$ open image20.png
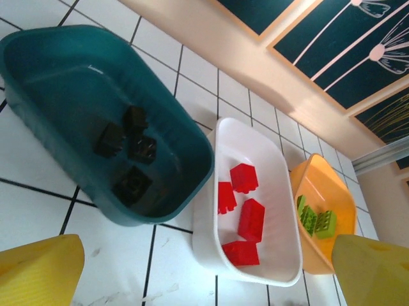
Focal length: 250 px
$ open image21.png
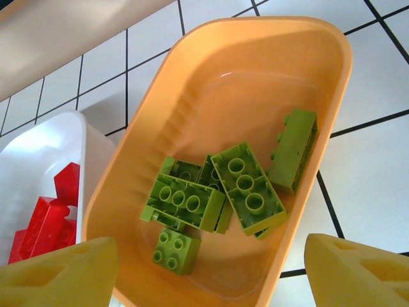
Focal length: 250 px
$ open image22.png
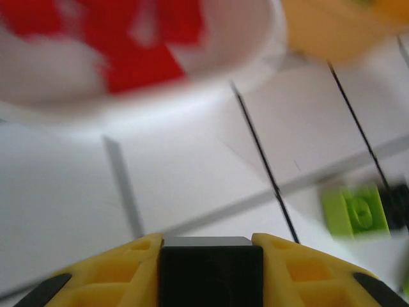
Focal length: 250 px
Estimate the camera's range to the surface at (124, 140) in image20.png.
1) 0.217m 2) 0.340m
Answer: 2
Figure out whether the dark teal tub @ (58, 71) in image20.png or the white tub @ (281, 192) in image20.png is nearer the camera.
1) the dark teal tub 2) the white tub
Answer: 1
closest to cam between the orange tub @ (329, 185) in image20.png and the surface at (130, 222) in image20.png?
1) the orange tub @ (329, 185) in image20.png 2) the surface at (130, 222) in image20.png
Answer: 2
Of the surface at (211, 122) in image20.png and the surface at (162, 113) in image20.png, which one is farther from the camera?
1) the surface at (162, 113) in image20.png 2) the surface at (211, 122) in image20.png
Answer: 2
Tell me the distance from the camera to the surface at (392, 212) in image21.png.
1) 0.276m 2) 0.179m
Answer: 2
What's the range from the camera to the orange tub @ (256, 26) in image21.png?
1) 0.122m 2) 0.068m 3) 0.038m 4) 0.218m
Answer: 4
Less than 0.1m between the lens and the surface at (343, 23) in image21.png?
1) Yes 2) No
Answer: 2
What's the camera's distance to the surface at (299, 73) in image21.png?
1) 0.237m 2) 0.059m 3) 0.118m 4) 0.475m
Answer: 1
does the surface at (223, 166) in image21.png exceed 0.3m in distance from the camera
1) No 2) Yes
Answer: 1
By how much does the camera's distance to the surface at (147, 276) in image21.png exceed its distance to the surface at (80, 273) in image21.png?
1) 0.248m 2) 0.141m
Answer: 2
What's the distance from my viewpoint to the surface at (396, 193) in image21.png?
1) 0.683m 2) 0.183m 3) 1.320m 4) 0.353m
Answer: 2
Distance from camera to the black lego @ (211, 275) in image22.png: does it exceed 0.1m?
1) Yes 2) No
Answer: 2
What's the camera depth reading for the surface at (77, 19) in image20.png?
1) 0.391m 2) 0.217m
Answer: 1
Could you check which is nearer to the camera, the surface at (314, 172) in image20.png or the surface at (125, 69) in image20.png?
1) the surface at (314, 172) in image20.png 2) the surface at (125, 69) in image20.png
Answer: 2
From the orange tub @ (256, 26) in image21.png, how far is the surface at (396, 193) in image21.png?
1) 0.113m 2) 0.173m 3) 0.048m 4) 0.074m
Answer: 2
